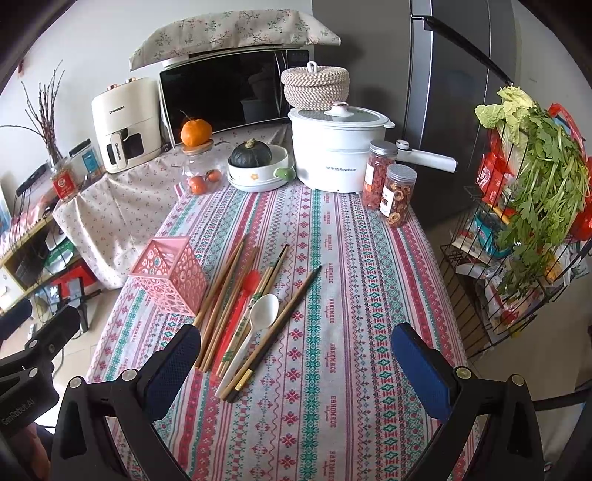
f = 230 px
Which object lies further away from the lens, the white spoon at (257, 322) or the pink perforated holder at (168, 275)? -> white spoon
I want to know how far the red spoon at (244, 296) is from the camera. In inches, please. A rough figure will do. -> 13
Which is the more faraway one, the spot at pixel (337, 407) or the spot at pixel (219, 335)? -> spot at pixel (219, 335)
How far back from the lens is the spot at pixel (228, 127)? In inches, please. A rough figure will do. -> 23
